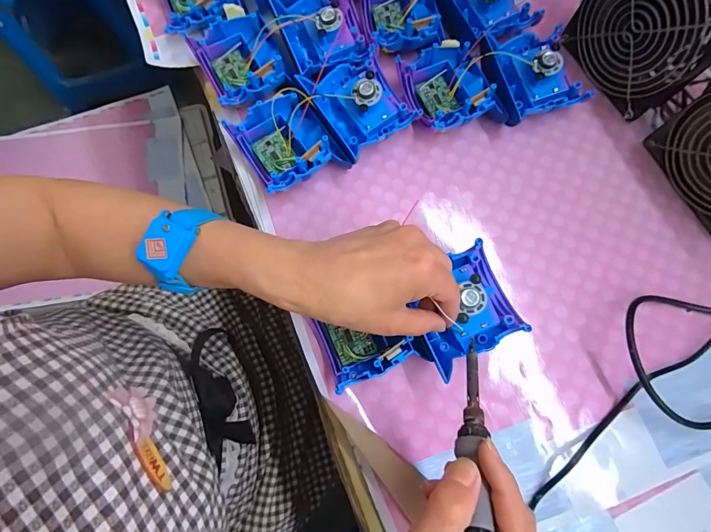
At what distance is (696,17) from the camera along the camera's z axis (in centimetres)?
28.7

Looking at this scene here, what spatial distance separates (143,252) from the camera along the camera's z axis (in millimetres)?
237

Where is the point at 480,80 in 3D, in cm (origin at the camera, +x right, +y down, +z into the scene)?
(12.2, -18.1, 36.5)

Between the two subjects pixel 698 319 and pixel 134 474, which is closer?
pixel 134 474

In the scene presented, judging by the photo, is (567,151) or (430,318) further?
(567,151)

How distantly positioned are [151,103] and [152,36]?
0.557 meters

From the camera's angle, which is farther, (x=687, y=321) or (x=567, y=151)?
(x=567, y=151)

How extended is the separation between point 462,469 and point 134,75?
128.5 cm

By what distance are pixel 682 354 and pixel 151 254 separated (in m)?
0.425

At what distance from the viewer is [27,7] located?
3.494ft

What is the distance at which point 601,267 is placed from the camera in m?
0.339

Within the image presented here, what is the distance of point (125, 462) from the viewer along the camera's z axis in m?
0.201

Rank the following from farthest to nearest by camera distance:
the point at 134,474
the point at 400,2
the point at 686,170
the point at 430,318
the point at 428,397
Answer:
1. the point at 400,2
2. the point at 686,170
3. the point at 428,397
4. the point at 430,318
5. the point at 134,474

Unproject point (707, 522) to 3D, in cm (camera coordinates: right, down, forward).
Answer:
(27.2, 19.9, 28.9)

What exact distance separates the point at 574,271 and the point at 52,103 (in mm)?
1567

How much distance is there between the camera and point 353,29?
37.4cm

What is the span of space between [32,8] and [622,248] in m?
1.556

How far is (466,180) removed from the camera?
1.185 ft

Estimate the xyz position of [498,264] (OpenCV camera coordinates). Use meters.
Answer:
(0.130, -0.001, 0.339)

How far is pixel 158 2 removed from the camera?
407 millimetres

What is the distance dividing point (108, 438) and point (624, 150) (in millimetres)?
482

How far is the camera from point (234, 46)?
360 millimetres

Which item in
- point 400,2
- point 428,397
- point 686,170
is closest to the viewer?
point 428,397
